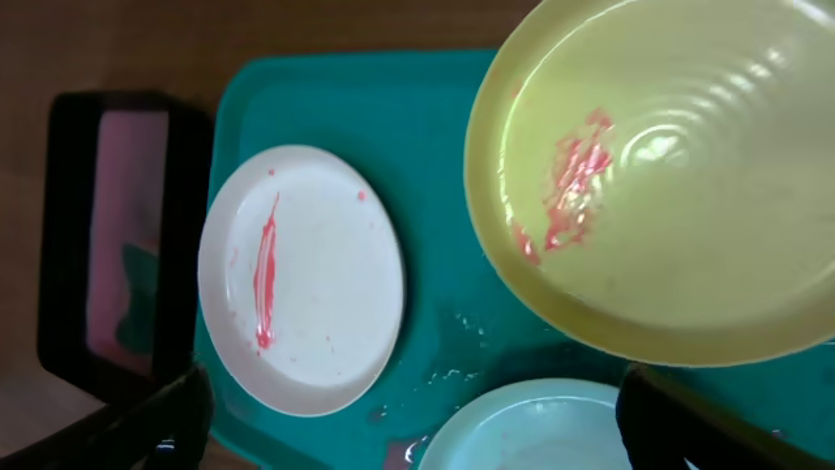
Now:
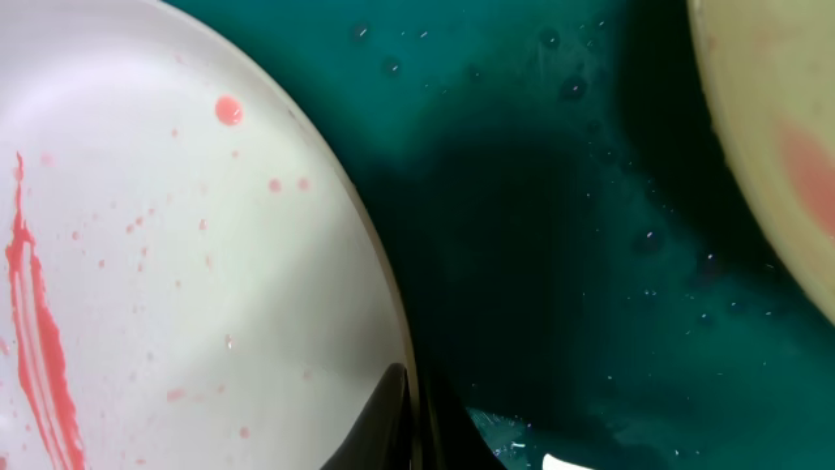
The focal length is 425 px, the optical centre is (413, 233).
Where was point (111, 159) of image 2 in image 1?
[310, 206]
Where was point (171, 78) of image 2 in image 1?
[336, 182]
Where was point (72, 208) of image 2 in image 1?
[292, 222]
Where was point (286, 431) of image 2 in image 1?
[356, 314]
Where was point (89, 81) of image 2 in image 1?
[308, 178]
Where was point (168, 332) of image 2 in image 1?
[319, 273]
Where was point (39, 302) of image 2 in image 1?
[271, 250]
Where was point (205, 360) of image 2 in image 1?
[330, 285]
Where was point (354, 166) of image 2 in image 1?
[391, 219]
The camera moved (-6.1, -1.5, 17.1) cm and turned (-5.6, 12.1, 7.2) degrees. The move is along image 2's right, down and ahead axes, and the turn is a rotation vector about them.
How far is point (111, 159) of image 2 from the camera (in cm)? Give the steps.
Same point in image 1: (310, 206)
Lens distortion: small
Without the rotation = (310, 206) rotated by (5.6, -12.1, -7.2) degrees = (201, 180)
Parallax in x = 201 - 111 = 90 px
Pixels from centre = 201 - 413 = -212 px
Depth = (focal length * move right - pixels from centre * move ahead) / parallax = (425 * (-6.1) - (-212) * 17.1) / 90 = (-2592.5 - (-3625.2)) / 90 = 1032.7 / 90 = 11.5 cm
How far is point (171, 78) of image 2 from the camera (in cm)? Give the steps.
Same point in image 1: (336, 182)
Lens distortion: small
Without the rotation = (336, 182) rotated by (5.6, -12.1, -7.2) degrees = (227, 151)
Parallax in y = 151 - 78 = 73 px
Pixels from centre = 151 - 233 = -82 px
Depth = (focal length * move down - pixels from centre * move ahead) / parallax = (425 * (-1.5) - (-82) * 17.1) / 73 = (-637.5 - (-1402.2)) / 73 = 764.7 / 73 = 10.5 cm
